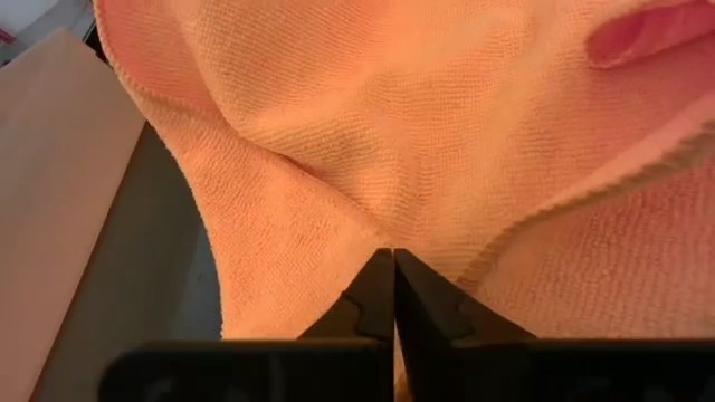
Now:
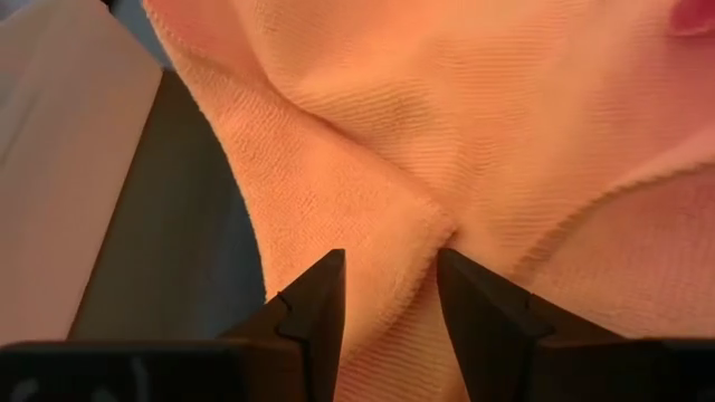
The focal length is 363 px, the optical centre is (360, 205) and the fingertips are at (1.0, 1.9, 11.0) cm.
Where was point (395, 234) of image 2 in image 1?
[342, 263]
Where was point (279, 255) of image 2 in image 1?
[238, 285]
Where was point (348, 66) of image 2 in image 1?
[299, 104]
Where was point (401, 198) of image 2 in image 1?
[349, 227]
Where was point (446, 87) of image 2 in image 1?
[391, 120]
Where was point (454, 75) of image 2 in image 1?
[399, 109]
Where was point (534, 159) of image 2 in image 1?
[470, 186]
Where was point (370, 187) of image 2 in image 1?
[320, 216]
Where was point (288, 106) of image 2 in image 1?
[247, 142]
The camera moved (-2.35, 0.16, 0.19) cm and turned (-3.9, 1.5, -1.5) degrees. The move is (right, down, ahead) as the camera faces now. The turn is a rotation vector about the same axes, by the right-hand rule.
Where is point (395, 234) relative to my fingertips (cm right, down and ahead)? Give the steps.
In image 1: (342, 263)
Lens distortion: small
Without the rotation = (342, 263) rotated by (3.9, -1.5, 1.5) degrees = (331, 237)
Parallax in x = 331 - 395 = -64 px
Pixels from centre = 331 - 360 = -29 px
Depth = (focal length · move right - pixels from centre · move ahead) / parallax = (363 · (-2.35) - (-29) · 0.19) / (-64) = (-853.05 - (-5.51)) / (-64) = -847.54 / (-64) = 13.2 cm
Right of the camera = (x - centre x) · depth / focal length = (395 - 360) · 13.2 / 363 = 1.3 cm
Down from the camera = (y - centre y) · depth / focal length = (234 - 205) · 13.2 / 363 = 1.1 cm
Offset = (right, down, depth) - fingertips = (1.3, 1.1, 13.2) - (1.0, 1.9, 11.0) = (0.3, -0.8, 2.2) cm
If I closed now, would that point be between the fingertips? no
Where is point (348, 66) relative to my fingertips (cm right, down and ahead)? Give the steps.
In image 1: (299, 104)
Lens distortion: small
Without the rotation = (299, 104) rotated by (3.9, -1.5, 1.5) degrees = (291, 75)
Parallax in x = 291 - 348 = -57 px
Pixels from centre = 291 - 360 = -69 px
Depth = (focal length · move right - pixels from centre · move ahead) / parallax = (363 · (-2.35) - (-69) · 0.19) / (-57) = (-853.05 - (-13.11)) / (-57) = -839.94 / (-57) = 14.7 cm
Right of the camera = (x - centre x) · depth / focal length = (348 - 360) · 14.7 / 363 = -0.5 cm
Down from the camera = (y - centre y) · depth / focal length = (66 - 205) · 14.7 / 363 = -5.6 cm
Offset = (right, down, depth) - fingertips = (-0.5, -5.6, 14.7) - (1.0, 1.9, 11.0) = (-1.5, -7.5, 3.7) cm
If I closed now, would that point be between the fingertips? no
